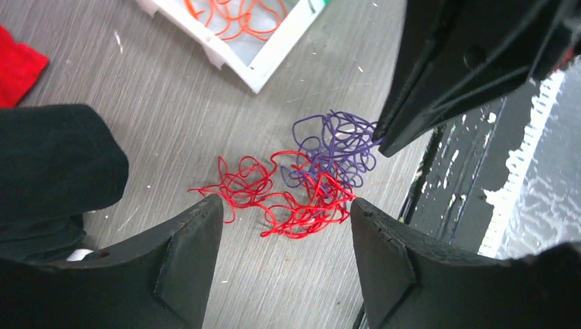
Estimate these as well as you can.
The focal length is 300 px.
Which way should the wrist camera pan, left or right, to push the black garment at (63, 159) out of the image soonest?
right
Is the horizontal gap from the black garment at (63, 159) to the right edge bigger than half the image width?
yes
